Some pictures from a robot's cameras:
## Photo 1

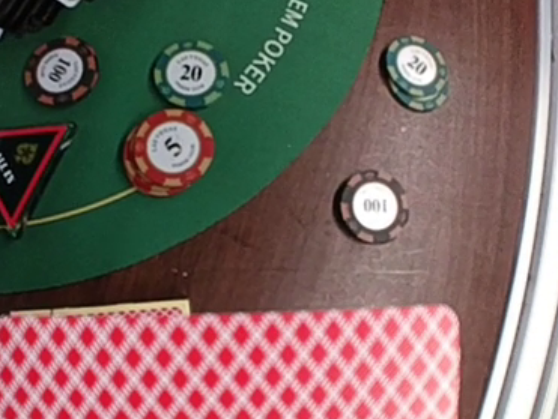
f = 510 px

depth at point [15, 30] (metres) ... 0.18
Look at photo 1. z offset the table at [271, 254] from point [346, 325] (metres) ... 0.20
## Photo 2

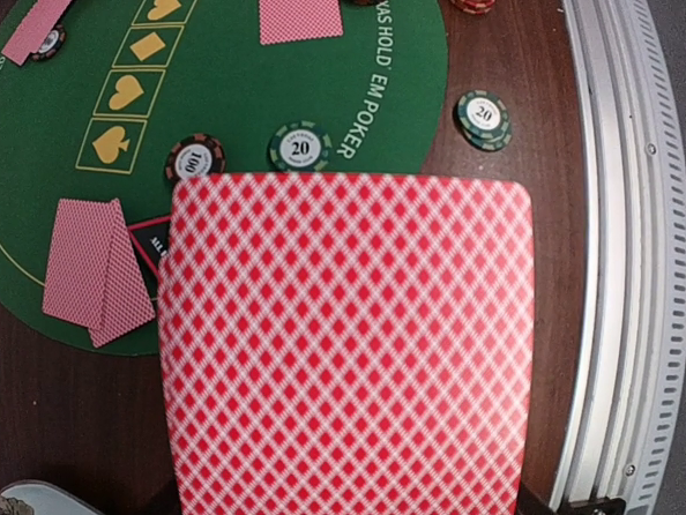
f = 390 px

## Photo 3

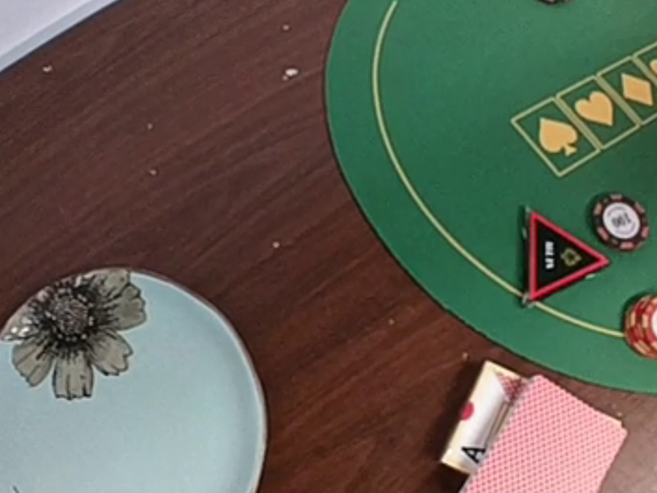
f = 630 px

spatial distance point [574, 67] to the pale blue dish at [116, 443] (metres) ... 0.42
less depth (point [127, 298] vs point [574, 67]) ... point [127, 298]
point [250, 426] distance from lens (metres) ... 0.34
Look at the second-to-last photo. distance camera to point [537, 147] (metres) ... 0.26
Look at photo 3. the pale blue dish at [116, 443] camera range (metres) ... 0.36
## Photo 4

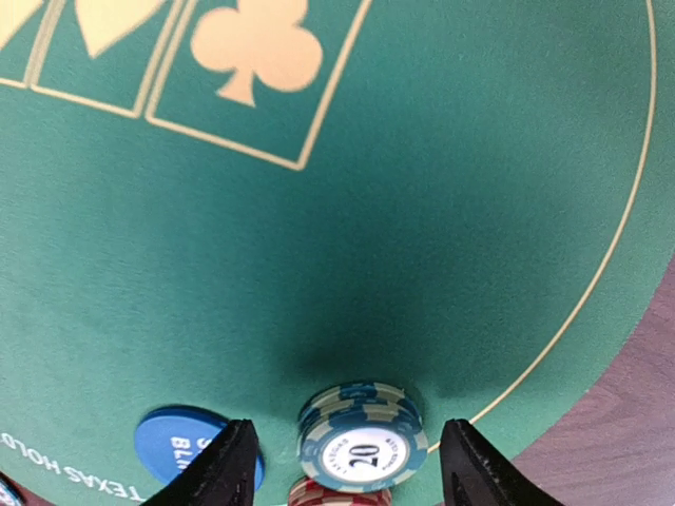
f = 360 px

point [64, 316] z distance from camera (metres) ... 0.09
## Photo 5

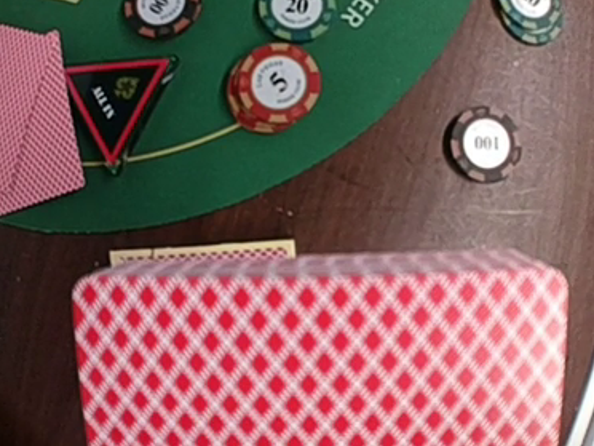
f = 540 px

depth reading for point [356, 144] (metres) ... 0.27
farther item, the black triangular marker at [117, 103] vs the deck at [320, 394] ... black triangular marker
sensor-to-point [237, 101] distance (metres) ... 0.26
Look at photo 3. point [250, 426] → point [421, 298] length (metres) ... 0.13
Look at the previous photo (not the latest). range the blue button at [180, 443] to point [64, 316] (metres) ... 0.06
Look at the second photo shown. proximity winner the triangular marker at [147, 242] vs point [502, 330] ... point [502, 330]
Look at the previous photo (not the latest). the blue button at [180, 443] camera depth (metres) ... 0.10
